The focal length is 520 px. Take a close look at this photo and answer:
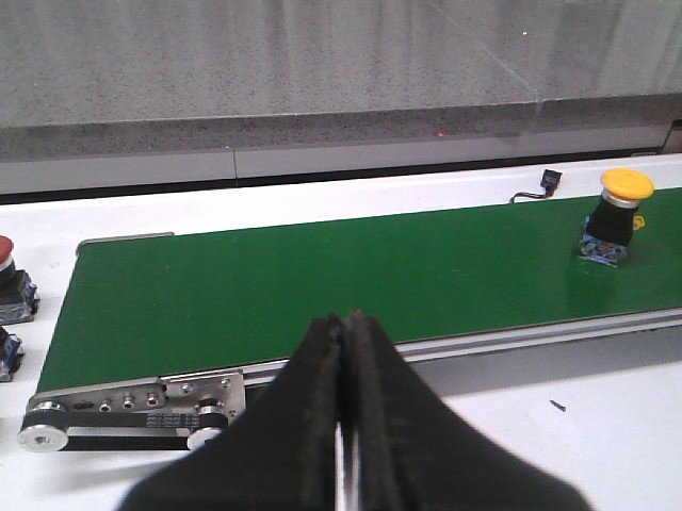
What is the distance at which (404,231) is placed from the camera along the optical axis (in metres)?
0.466

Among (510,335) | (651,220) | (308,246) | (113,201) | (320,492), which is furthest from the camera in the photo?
(113,201)

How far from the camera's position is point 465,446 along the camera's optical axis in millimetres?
66

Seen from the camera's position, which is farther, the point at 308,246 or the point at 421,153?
the point at 421,153

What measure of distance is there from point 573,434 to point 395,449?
38.8 centimetres

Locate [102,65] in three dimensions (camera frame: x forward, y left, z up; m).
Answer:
(0.679, 0.308, 0.215)

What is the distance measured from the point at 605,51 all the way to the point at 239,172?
22.60 inches

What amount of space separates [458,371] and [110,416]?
265 mm

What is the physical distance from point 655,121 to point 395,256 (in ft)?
1.562

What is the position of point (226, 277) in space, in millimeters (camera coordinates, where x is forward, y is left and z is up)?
(414, 92, -36)

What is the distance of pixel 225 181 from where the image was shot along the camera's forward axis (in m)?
0.643

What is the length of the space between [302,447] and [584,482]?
1.237ft

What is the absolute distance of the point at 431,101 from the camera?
627 mm

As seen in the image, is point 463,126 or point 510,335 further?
point 463,126

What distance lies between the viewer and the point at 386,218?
0.480 metres

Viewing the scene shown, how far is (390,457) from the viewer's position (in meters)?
0.064

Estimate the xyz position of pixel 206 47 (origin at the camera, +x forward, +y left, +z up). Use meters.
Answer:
(0.745, 0.192, 0.262)

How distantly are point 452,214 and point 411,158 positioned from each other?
19.8cm

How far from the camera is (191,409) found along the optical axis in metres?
0.353

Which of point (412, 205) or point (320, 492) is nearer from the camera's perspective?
point (320, 492)

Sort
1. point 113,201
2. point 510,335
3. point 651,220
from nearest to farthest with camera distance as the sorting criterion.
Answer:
point 510,335, point 651,220, point 113,201

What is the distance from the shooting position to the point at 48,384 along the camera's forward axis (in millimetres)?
330

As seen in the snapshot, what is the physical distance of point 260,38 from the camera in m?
0.785
